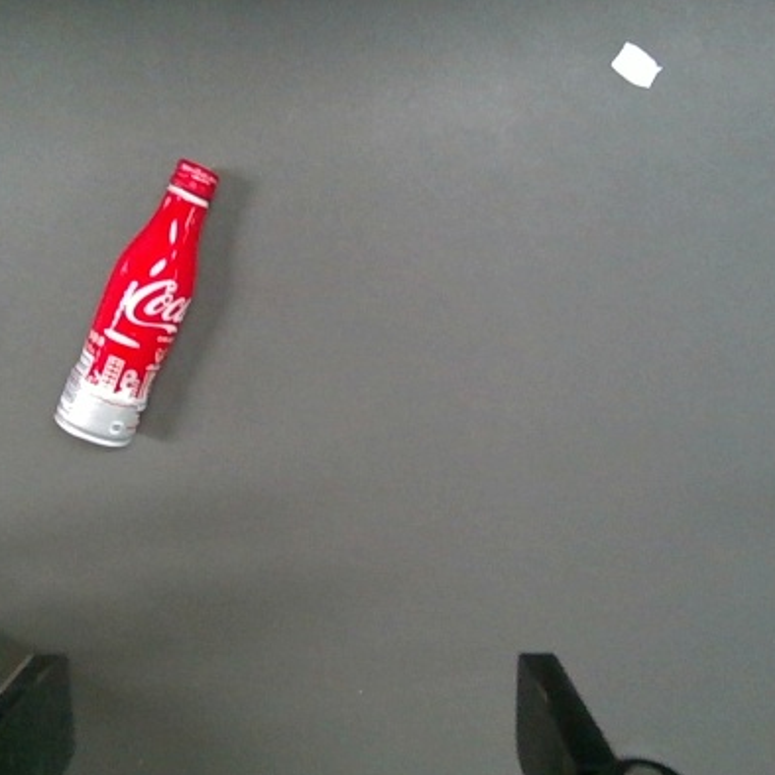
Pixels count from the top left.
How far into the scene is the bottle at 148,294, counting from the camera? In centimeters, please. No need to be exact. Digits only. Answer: 46
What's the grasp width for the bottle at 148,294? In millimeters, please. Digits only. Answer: 49
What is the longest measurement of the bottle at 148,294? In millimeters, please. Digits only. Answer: 185
